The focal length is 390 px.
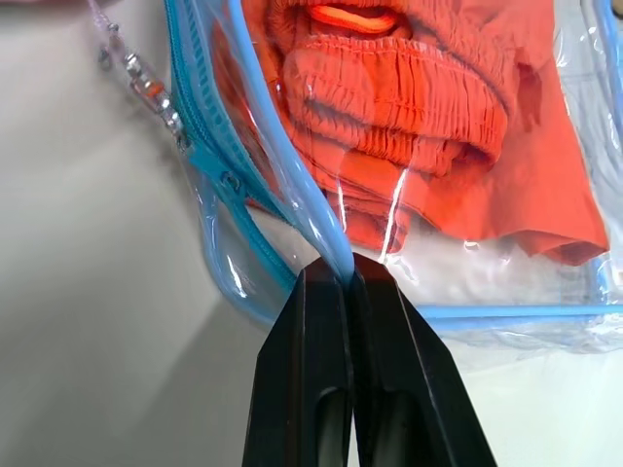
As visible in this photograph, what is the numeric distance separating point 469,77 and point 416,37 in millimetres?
23

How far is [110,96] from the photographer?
0.110m

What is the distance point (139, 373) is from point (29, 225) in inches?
1.80

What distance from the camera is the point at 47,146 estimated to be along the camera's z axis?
0.329ft

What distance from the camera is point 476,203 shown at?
0.152m

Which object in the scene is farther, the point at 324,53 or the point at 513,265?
the point at 513,265

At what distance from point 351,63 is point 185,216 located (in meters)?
0.066

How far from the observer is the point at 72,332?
0.304 feet

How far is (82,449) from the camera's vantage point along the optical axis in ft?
0.286

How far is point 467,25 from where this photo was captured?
0.132 meters

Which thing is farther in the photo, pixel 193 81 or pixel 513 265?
pixel 513 265

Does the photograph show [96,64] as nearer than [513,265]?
Yes

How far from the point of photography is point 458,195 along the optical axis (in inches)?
5.83

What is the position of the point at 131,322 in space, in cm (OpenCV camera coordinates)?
(-4.5, 2.3, 9.9)

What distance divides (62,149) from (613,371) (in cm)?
24.0

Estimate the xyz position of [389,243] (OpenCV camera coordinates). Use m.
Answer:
(0.030, 0.004, 0.136)

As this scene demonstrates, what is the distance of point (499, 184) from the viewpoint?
15.3cm

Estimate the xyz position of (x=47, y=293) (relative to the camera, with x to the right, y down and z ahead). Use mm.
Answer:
(-63, 15, 92)

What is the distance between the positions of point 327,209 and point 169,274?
5.0cm

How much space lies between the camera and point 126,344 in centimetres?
9.7
